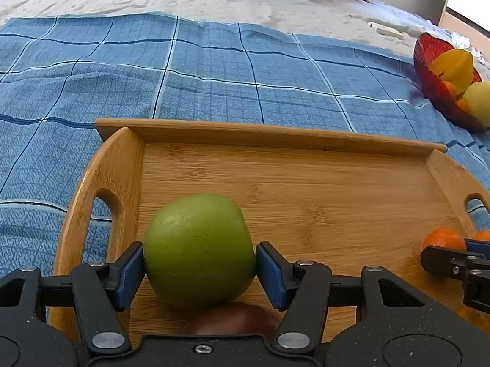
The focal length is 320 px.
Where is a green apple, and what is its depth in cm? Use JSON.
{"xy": [198, 245], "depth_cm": 12.8}
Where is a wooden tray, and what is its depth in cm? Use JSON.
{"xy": [289, 176], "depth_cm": 24.8}
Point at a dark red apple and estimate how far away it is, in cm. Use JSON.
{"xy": [234, 319], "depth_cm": 12.0}
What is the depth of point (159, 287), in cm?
13.4
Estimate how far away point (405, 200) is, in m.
0.24
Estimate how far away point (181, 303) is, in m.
0.14
